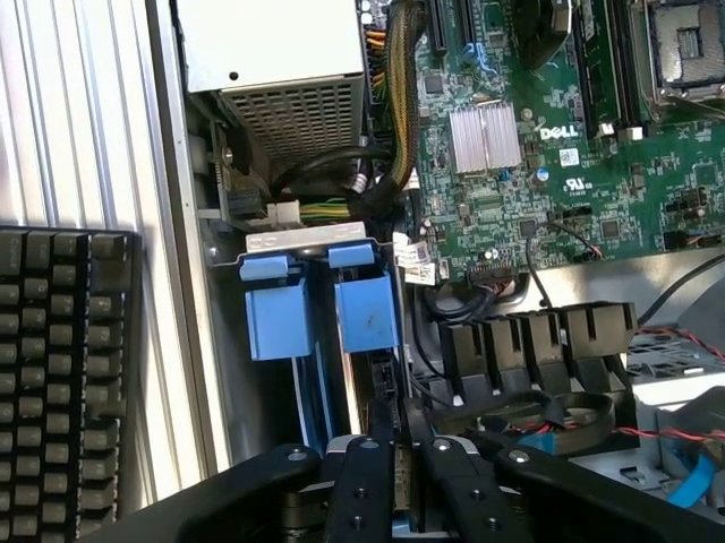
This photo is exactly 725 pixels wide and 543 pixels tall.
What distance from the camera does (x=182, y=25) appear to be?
0.511ft

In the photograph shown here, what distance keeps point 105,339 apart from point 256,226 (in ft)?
0.510

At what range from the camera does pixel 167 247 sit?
0.327m

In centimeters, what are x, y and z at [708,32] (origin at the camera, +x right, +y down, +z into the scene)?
(24.4, -17.3, 31.2)

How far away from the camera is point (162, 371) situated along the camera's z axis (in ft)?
1.069

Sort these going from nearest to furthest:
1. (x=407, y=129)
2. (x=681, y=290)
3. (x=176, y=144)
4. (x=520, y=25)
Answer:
1. (x=176, y=144)
2. (x=407, y=129)
3. (x=520, y=25)
4. (x=681, y=290)

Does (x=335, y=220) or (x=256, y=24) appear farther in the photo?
(x=335, y=220)

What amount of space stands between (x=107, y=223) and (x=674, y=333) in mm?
403

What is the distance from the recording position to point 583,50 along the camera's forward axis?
0.994 ft

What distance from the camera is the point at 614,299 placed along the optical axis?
323mm

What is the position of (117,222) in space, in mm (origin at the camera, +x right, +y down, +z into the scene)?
(-179, -40, 324)

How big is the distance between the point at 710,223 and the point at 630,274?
6.4cm

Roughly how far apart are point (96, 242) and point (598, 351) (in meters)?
0.310

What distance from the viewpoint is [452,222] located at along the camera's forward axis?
30.8 centimetres

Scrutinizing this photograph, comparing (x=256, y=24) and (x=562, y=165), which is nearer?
(x=256, y=24)

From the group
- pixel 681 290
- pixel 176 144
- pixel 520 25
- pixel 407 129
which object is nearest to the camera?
pixel 176 144

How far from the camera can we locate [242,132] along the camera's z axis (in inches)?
7.60

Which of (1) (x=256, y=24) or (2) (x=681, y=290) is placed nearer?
(1) (x=256, y=24)

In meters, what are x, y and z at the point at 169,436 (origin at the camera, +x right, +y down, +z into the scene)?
(-0.142, 0.118, 0.327)

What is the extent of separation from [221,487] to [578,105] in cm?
32.8

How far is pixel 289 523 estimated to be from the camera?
0.096m

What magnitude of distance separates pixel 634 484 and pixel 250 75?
259mm

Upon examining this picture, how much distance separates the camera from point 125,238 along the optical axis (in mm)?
300
